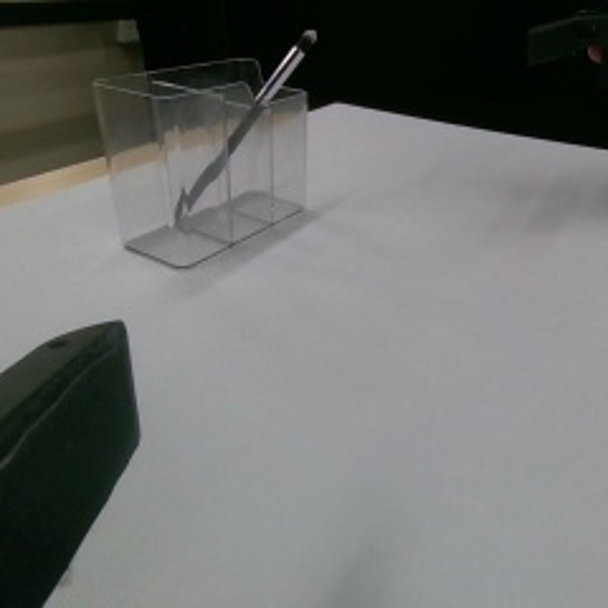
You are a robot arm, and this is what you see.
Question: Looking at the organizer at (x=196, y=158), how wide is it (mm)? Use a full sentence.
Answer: The real width of the organizer at (x=196, y=158) is roughly 130 mm.

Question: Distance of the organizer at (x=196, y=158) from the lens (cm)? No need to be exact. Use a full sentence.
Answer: From where the picture was taken, the organizer at (x=196, y=158) is about 31 cm away.

